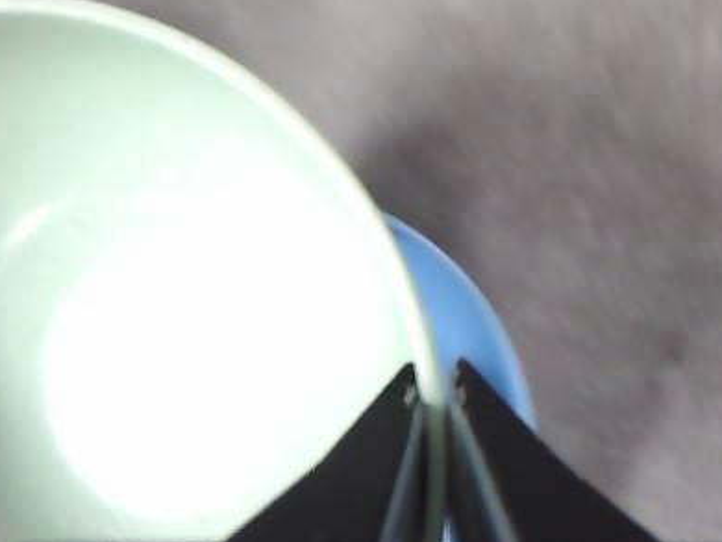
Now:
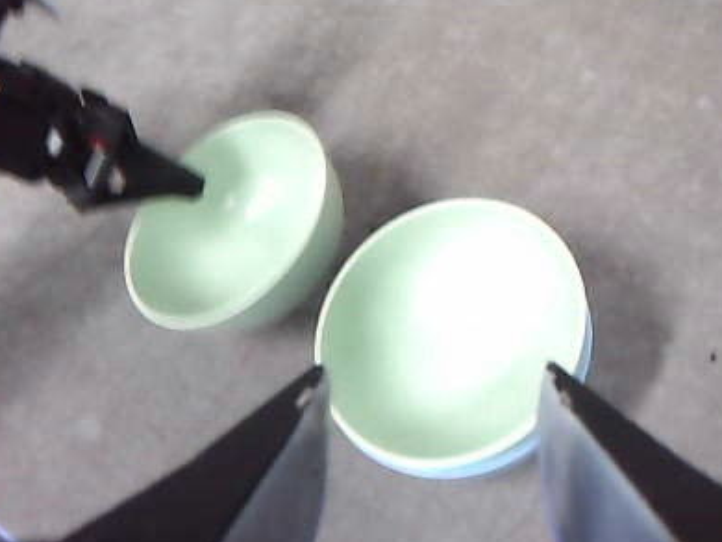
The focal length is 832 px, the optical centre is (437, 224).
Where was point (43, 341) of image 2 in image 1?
out of view
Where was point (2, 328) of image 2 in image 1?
out of view
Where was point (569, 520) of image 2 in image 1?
on the gripper
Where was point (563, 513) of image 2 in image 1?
on the gripper
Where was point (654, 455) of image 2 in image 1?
on the gripper
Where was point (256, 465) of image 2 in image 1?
on the gripper
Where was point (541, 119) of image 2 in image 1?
out of view
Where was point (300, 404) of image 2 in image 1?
on the gripper
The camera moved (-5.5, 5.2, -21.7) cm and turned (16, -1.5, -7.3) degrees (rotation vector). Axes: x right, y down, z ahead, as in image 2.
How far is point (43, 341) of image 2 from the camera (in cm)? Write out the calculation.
Match in image 1: out of view, so can't triangulate
Depth ≈ 54.2 cm
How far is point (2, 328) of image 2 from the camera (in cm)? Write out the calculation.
Match in image 1: out of view, so can't triangulate
Depth ≈ 55.7 cm
